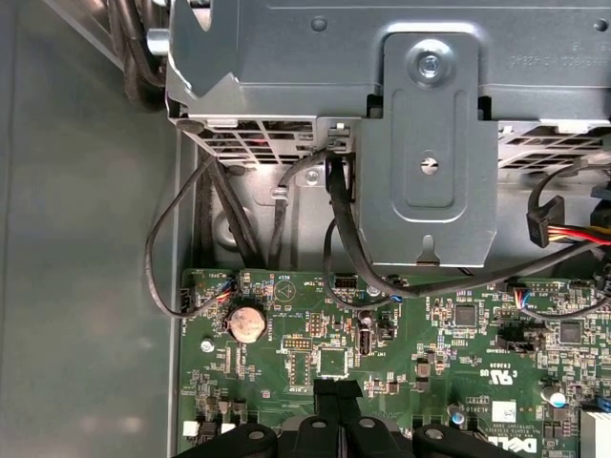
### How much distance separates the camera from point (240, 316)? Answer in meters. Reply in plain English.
Point (240, 316) sits 0.212 m from the camera.

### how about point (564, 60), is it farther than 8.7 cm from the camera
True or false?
True.

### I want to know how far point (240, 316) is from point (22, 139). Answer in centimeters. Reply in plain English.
The straight-line distance between point (240, 316) and point (22, 139) is 13.6 cm.

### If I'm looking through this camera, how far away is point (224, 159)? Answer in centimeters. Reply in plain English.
The camera sees point (224, 159) at a depth of 21.4 cm.

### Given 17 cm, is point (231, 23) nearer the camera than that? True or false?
True.

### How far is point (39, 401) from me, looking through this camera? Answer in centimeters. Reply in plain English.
The estimated depth of point (39, 401) from the camera is 11.4 cm.

